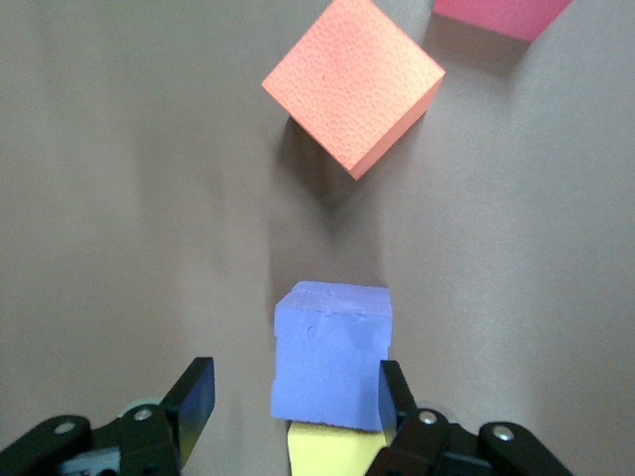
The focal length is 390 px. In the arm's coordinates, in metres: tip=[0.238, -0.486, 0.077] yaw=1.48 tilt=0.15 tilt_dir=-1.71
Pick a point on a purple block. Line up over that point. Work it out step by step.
Purple block: pixel (333, 327)
Spot straight below the gripper: (305, 367)
Offset right in the picture ~ 0.014 m
Offset up in the picture ~ 0.020 m
Picture right, in the arm's axes = (cos(yaw), sin(yaw)) = (cos(1.48), sin(1.48)) = (0.091, 0.996)
Picture up, in the arm's axes = (-sin(yaw), cos(yaw)) = (-0.996, 0.091)
Move = offset right * picture right + offset up * picture up = 0.014 * (0.091, 0.996) + 0.020 * (-0.996, 0.091) = (-0.019, 0.016) m
New position = tip + move = (0.238, -0.486) + (-0.019, 0.016) = (0.219, -0.470) m
Distance to move = sqrt((-0.019)**2 + 0.016**2) = 0.025 m
Lined up already (within 0.02 m)? 0.025 >= 0.02, so no
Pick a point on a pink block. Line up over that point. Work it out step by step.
Pink block: pixel (355, 81)
Spot straight below the gripper: (305, 367)
Offset right in the picture ~ 0.026 m
Offset up in the picture ~ 0.133 m
Picture right, in the arm's axes = (cos(yaw), sin(yaw)) = (cos(1.48), sin(1.48)) = (0.091, 0.996)
Picture up, in the arm's axes = (-sin(yaw), cos(yaw)) = (-0.996, 0.091)
Move = offset right * picture right + offset up * picture up = 0.026 * (0.091, 0.996) + 0.133 * (-0.996, 0.091) = (-0.130, 0.038) m
New position = tip + move = (0.238, -0.486) + (-0.130, 0.038) = (0.108, -0.448) m
Distance to move = sqrt((-0.130)**2 + 0.038**2) = 0.135 m
Lined up already (within 0.02 m)? 0.135 >= 0.02, so no
